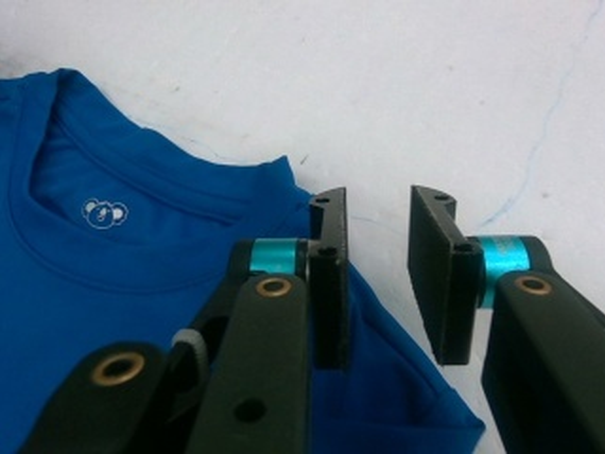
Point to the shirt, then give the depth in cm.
(80, 284), 14.5 centimeters
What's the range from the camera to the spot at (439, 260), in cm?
From the look of it, the spot at (439, 260) is 8.2 centimeters from the camera.
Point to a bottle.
There isn't a bottle in this view.
